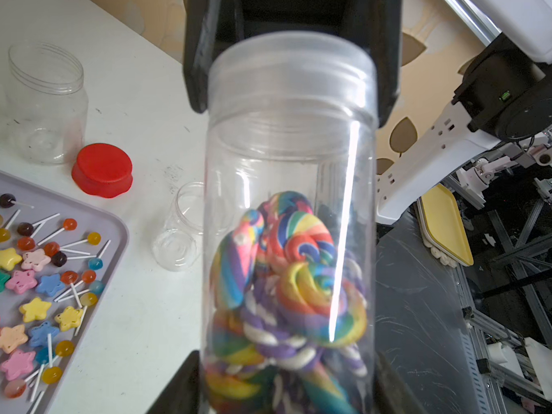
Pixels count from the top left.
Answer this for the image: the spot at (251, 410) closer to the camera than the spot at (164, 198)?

Yes

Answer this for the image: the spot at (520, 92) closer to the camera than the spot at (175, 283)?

Yes

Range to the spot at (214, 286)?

The spot at (214, 286) sits about 7.4 centimeters away.

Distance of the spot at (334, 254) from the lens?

The depth is 7.0 centimeters.

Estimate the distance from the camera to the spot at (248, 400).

Its depth is about 6.6 centimeters.

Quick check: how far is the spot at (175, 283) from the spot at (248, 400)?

Around 34.9 centimeters, point to point.

